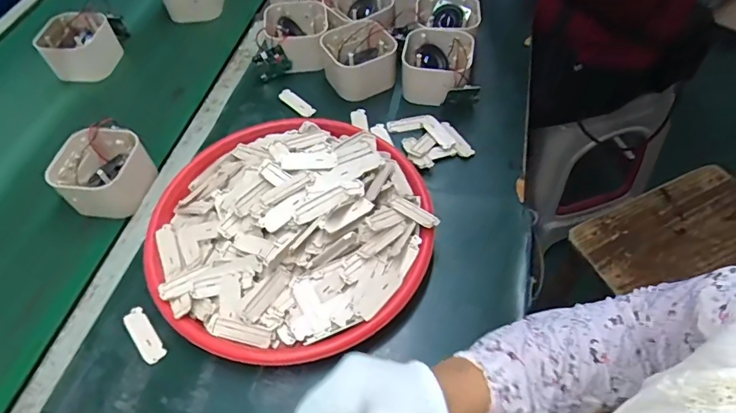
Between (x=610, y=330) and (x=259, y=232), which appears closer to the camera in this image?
(x=610, y=330)

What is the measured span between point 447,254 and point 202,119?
1.232ft

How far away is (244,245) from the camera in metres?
0.458

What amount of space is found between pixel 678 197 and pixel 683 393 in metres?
0.651

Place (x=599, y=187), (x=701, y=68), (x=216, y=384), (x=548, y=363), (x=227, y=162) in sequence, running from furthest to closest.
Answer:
(x=599, y=187), (x=701, y=68), (x=227, y=162), (x=216, y=384), (x=548, y=363)

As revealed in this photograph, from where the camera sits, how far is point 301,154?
50.4 centimetres

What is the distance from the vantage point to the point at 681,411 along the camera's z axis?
27.9 centimetres

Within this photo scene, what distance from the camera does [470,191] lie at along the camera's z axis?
1.807 ft

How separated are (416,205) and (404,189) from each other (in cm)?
2.5

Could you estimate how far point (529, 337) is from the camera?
40.1cm

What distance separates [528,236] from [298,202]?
0.813ft

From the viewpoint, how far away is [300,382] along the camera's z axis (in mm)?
431

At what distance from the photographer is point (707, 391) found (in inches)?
10.50

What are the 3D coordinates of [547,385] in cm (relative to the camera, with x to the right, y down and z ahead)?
(14.3, 14.3, 38.1)

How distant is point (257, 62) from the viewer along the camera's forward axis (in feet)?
2.137

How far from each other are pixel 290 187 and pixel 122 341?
0.717 ft

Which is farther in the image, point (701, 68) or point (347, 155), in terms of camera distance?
point (701, 68)

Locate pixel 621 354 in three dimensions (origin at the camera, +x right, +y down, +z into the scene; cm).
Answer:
(21.1, 12.3, 39.8)

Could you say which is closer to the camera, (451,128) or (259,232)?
(259,232)

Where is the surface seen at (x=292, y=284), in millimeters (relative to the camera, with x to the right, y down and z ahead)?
(-72, 75, 455)

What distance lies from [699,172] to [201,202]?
836mm

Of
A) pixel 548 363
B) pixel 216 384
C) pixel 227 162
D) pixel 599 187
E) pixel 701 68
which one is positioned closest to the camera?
pixel 548 363

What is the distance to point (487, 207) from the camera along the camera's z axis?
542 millimetres
